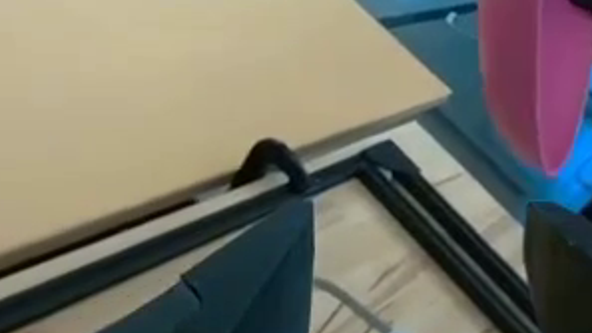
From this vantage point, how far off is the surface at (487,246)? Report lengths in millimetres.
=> 761mm.
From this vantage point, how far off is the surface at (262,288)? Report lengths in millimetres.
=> 74mm.
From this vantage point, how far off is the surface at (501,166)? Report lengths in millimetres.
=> 2505mm.
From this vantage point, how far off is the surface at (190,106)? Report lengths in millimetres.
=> 778mm.
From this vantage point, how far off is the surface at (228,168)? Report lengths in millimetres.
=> 733mm.
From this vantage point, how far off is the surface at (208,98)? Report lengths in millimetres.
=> 800mm.
